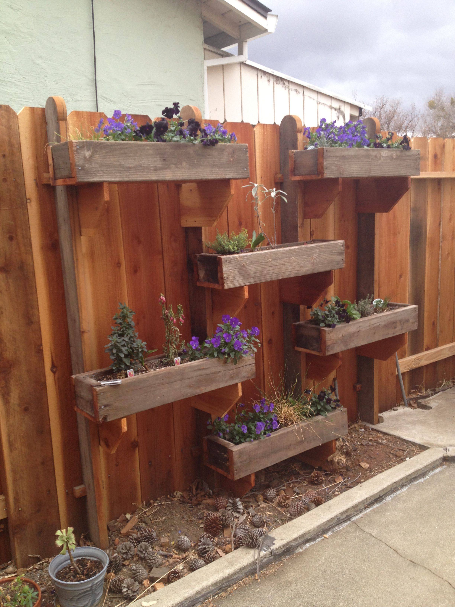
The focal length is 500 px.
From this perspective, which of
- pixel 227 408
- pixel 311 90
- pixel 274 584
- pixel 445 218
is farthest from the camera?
pixel 311 90

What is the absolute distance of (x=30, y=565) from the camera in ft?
7.77

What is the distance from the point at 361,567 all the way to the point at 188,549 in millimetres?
827

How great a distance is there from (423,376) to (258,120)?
11.6 feet

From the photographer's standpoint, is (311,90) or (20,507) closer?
(20,507)

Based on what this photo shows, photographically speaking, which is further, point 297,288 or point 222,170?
point 297,288

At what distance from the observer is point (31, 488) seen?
2.35 meters

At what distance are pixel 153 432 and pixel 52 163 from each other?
4.88 feet

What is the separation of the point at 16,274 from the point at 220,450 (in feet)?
4.60

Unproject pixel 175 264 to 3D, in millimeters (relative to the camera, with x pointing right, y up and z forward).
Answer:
(-283, 214, 2740)

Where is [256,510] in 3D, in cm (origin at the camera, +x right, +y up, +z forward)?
(16, -115, 279)

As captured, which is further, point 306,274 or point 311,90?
point 311,90

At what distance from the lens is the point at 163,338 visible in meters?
2.72

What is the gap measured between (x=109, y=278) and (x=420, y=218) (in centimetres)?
286

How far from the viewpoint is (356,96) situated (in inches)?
459

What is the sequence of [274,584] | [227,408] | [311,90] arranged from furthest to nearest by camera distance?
[311,90]
[227,408]
[274,584]

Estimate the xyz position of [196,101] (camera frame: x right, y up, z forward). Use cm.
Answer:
(-30, 198, 491)

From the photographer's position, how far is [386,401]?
4.12 m

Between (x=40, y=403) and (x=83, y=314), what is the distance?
46 cm

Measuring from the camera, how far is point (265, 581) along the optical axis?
2270 millimetres

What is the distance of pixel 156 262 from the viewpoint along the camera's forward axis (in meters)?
2.66

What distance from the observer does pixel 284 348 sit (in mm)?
3316

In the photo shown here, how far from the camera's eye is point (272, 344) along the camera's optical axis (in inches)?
128
